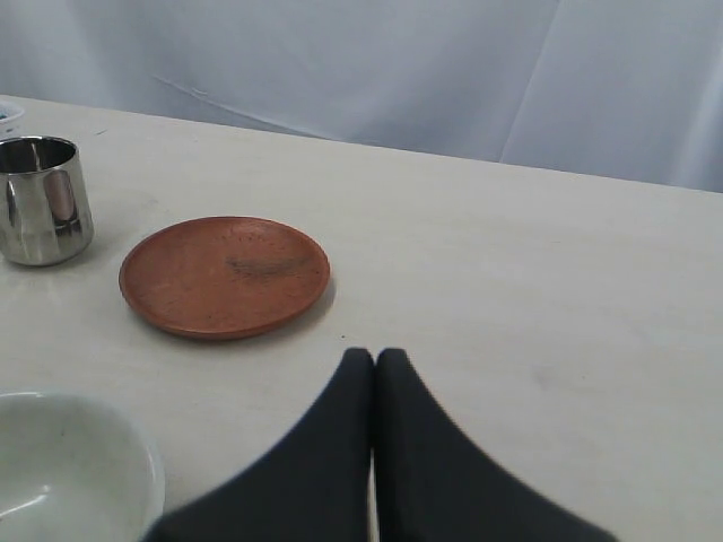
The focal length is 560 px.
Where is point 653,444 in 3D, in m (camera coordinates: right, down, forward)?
(0.175, 0.117, 0.335)

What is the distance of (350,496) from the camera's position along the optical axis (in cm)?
6.4

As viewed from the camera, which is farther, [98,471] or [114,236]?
[114,236]

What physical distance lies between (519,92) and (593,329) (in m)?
0.361

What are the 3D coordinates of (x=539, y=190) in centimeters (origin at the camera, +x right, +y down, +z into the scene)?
(19.8, -6.5, 61.7)

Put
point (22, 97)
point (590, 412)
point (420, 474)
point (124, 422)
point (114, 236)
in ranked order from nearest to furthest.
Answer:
point (420, 474) < point (124, 422) < point (590, 412) < point (114, 236) < point (22, 97)

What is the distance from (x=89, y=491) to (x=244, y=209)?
0.305 meters

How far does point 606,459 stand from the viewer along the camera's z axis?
1.062ft

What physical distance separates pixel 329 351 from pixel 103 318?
0.519 feet

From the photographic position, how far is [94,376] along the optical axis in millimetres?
344

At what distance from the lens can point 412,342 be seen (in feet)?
1.288

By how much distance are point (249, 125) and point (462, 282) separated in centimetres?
45.0

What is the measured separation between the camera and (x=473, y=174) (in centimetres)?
64.0

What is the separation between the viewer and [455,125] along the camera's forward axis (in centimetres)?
71.9

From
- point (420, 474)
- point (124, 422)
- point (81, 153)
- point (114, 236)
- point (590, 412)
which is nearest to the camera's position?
point (420, 474)

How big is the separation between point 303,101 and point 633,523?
0.608 meters

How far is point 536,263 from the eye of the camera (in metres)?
0.492

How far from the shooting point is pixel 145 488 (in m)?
0.245

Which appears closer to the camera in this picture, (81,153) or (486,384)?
(486,384)

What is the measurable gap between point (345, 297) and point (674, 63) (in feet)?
1.594

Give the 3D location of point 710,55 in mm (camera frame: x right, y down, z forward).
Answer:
(388, -214, 623)

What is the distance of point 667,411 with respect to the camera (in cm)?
35.9

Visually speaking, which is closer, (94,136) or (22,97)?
(94,136)
